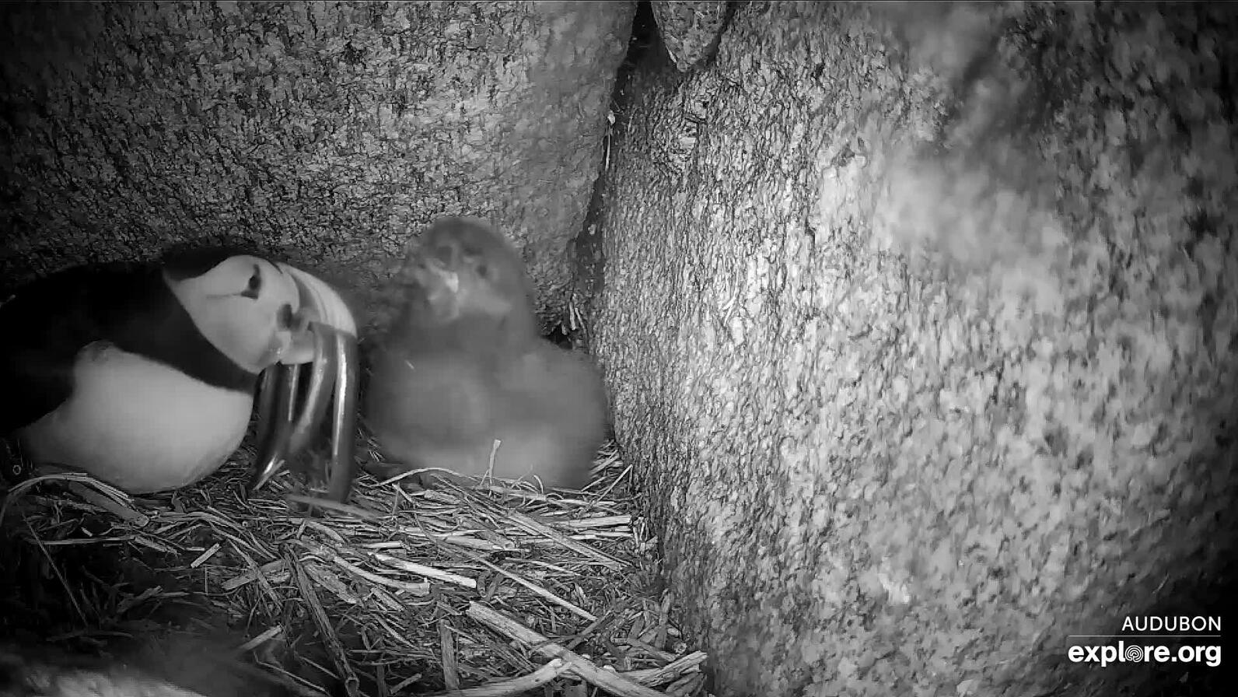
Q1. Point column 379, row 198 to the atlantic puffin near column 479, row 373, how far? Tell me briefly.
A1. They're about 9.4 cm apart.

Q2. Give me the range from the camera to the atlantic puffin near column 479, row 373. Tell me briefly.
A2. Roughly 49.6 cm from the viewpoint.

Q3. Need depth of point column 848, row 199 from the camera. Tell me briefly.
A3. Depth: 31.1 cm.

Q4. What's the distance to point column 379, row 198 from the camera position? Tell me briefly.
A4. Point column 379, row 198 sits about 46.1 cm away.

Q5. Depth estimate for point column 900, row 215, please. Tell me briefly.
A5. Maybe 29.4 cm.

